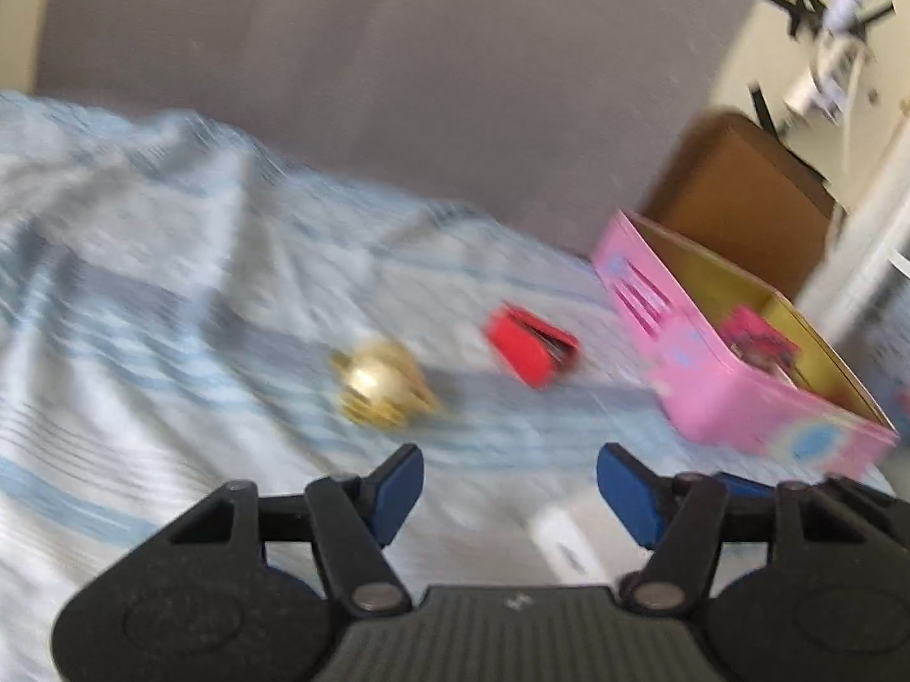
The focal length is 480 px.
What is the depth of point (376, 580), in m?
0.064
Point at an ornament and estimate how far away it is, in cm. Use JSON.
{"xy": [379, 384], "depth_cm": 20.0}
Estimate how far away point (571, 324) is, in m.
0.392
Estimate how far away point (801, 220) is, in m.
0.586
